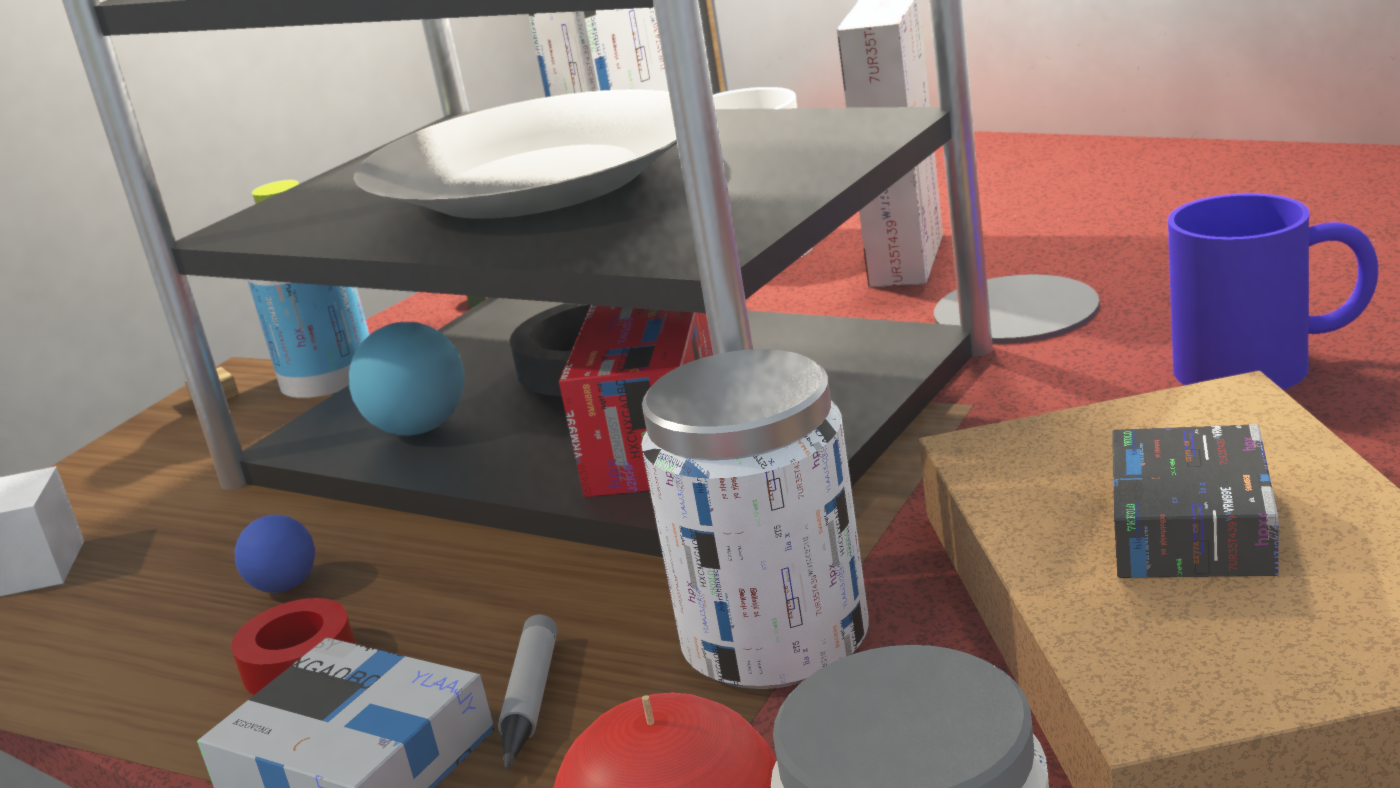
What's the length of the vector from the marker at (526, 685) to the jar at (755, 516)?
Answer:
13.0 centimeters
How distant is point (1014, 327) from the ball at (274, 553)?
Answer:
45.6 centimeters
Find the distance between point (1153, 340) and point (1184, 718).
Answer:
41.7 centimeters
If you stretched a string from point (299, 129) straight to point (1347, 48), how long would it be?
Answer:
85.5 centimeters
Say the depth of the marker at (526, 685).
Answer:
64.8 centimeters
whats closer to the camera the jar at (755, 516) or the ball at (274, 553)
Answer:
The jar
